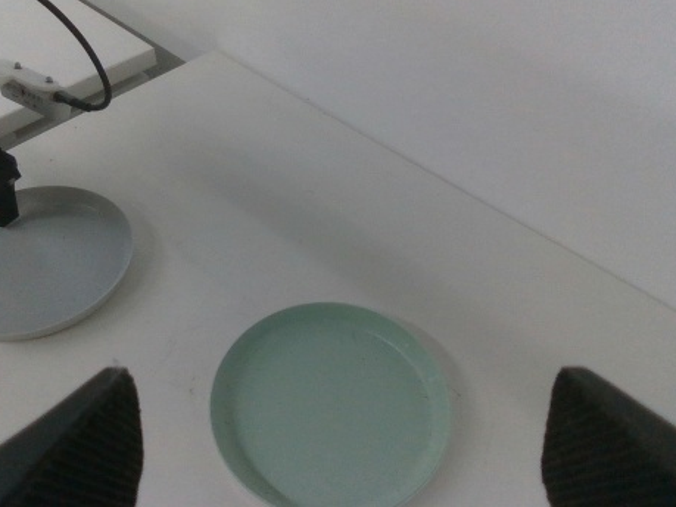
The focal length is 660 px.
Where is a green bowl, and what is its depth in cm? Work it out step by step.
Location: (332, 404)
Opposite edges: (211, 404), (451, 404)
Size in pixels = 451 - 211 = 240 px
True size ≈ 18.9 cm
Depth = focal length * true size / size in pixels = 660 * 18.9 / 240 = 52.0 cm
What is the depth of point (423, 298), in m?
0.615
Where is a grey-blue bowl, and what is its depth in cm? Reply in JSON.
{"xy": [31, 264], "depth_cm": 62.7}
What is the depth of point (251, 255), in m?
0.645
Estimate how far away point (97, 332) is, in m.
0.578
